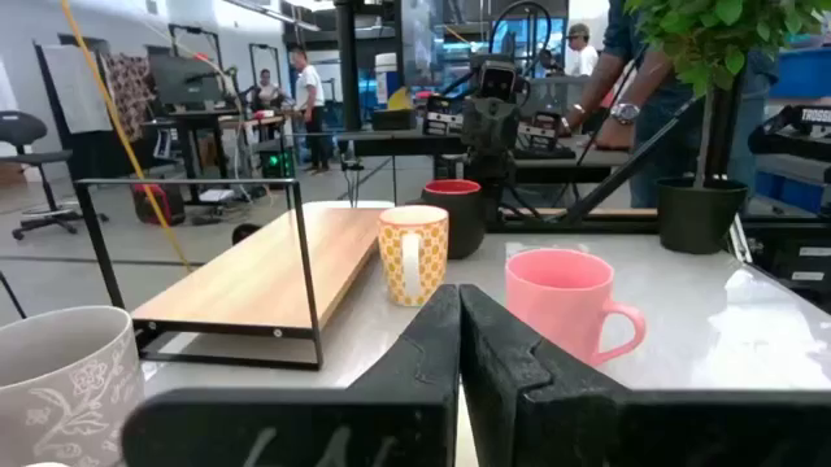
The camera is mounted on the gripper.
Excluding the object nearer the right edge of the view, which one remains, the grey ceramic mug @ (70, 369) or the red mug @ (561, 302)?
The grey ceramic mug
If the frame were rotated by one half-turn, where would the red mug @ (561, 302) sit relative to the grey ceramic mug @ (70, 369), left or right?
Left
